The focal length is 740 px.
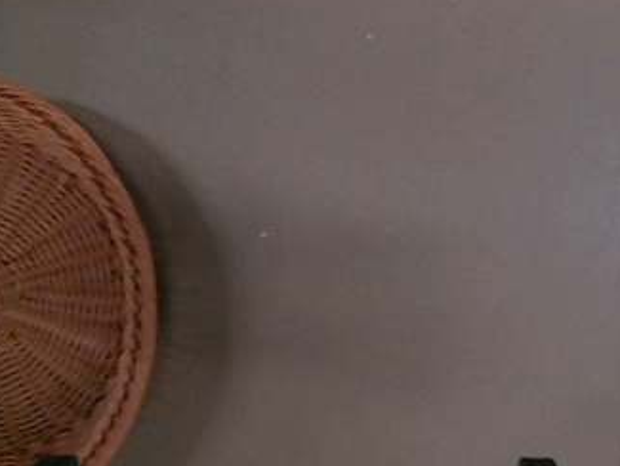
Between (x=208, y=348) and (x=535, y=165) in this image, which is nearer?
(x=535, y=165)

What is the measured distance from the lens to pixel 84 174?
0.440 meters

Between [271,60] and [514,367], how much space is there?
0.247 m

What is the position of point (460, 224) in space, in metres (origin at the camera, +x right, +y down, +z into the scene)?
(0.094, -0.005, 0.455)

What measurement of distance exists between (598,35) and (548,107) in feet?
0.169

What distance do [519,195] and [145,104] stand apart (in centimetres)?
24.9

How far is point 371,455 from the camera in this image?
47.5 centimetres

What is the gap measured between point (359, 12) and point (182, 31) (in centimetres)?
11.7

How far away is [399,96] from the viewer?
0.459 meters

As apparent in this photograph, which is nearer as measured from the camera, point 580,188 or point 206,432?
point 580,188

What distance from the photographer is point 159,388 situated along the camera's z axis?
503mm

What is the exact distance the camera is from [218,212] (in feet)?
1.600

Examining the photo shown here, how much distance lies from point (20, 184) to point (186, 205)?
0.109 meters

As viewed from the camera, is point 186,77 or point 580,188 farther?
point 186,77

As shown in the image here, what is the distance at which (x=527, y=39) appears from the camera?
44.1 cm

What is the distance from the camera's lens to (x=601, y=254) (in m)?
0.438

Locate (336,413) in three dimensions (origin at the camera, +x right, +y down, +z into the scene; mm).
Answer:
(18, 116, 478)

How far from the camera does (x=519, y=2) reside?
0.441m

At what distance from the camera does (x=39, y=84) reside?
0.511m

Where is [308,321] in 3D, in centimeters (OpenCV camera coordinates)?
(-0.1, 5.7, 47.9)

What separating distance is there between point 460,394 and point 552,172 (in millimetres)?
149
